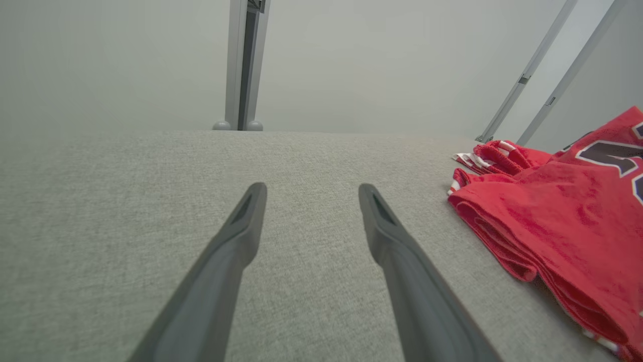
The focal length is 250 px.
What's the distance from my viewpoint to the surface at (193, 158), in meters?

0.224m.

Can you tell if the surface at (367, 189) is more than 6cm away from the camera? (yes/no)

Yes.

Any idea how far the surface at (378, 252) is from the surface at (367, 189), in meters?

0.027m.

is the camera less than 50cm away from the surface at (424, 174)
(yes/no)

Yes.

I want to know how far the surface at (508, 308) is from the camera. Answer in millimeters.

155mm.

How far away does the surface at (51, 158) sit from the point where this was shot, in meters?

0.188m.

